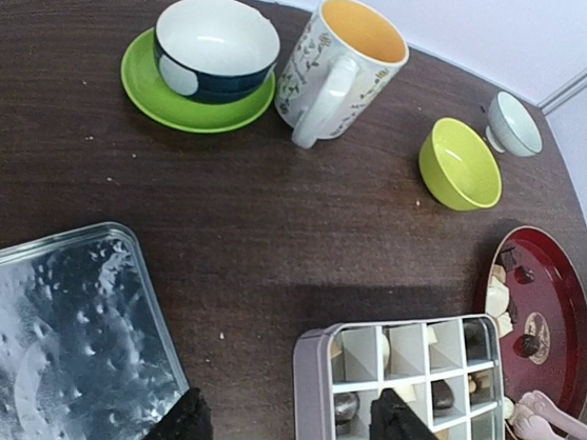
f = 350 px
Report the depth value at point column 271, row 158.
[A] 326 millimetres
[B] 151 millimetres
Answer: A
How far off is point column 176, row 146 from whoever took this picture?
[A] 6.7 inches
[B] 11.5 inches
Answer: B
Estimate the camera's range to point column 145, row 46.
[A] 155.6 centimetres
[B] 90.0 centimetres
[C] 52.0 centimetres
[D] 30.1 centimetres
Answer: D
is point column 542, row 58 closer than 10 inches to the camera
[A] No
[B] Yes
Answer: A
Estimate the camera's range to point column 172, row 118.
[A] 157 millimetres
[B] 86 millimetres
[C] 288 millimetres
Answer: C
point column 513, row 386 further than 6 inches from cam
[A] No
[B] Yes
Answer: B
